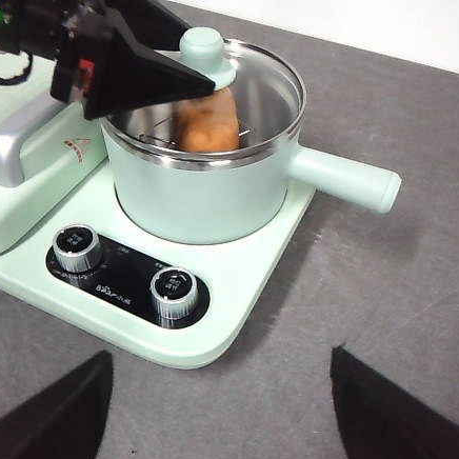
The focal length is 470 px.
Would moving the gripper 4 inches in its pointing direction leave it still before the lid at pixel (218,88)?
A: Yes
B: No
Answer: A
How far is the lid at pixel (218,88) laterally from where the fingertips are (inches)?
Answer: 0.1 inches left.
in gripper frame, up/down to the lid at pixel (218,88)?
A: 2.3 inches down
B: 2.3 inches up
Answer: B
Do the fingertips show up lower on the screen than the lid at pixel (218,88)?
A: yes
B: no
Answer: A
